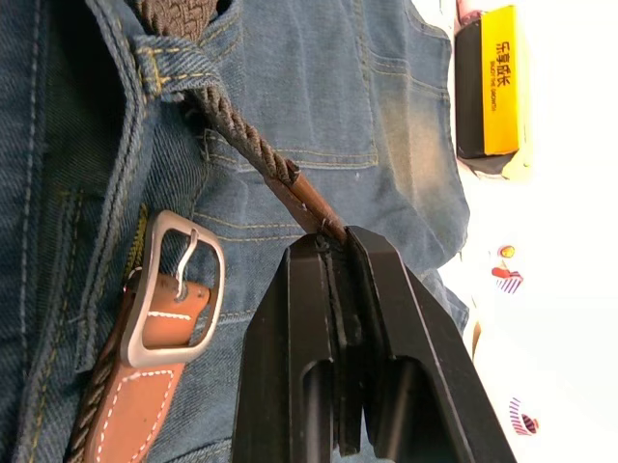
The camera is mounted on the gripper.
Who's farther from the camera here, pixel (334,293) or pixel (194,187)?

Pixel (194,187)

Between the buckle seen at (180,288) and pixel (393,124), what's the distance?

Around 0.257 metres

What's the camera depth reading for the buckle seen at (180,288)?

Around 0.113 metres

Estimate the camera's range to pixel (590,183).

Around 0.539 metres

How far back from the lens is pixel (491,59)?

Around 0.489 metres

